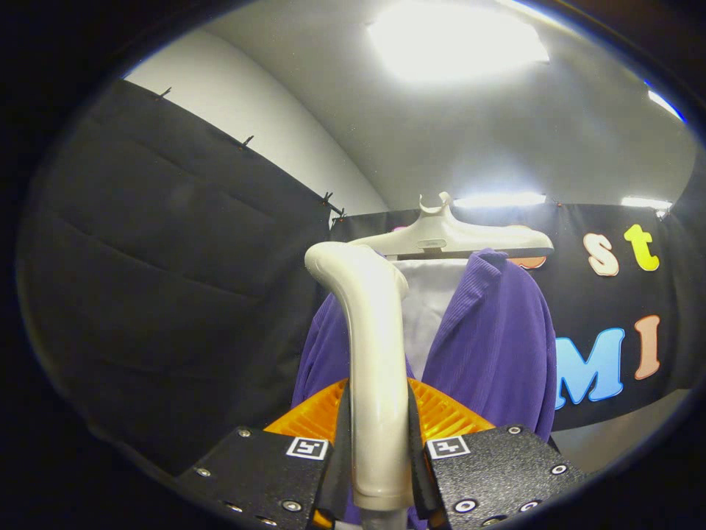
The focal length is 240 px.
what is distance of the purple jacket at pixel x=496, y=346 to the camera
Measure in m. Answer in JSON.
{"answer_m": 0.207}
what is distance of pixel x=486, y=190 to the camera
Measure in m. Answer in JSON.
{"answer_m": 2.361}
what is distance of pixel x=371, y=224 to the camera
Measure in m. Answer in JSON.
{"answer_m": 1.101}
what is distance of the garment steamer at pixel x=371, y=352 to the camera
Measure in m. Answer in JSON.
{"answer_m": 0.119}
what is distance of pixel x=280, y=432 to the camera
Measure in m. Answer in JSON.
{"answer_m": 0.073}
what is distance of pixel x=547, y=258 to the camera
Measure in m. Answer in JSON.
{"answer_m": 0.682}
